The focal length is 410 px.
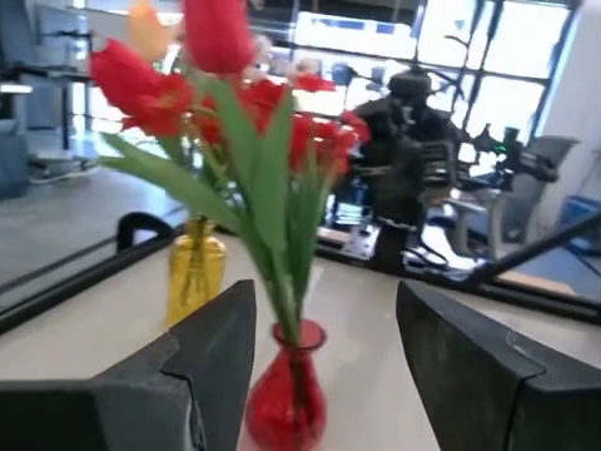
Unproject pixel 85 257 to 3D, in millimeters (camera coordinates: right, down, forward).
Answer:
(-1293, 192, 2392)

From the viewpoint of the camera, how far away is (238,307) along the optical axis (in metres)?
0.09

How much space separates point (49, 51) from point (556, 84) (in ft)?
14.13

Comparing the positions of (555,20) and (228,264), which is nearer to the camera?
(228,264)

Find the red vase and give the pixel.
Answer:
(286, 400)

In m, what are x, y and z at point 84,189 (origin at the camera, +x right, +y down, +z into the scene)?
(-1.928, -0.318, 3.549)

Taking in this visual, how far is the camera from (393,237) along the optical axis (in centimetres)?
72.1

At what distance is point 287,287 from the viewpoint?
0.30 m

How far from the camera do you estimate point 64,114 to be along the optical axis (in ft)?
12.35

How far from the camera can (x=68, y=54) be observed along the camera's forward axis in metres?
3.41

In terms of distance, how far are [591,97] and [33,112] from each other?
190.47 inches

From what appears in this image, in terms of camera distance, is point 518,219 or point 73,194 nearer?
point 518,219

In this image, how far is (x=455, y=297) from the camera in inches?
26.85

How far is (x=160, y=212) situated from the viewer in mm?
3346

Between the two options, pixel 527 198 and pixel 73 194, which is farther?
pixel 73 194

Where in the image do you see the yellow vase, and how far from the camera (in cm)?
(194, 268), 44.6 cm

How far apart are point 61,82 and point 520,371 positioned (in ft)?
13.91

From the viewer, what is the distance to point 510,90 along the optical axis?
11.671 feet
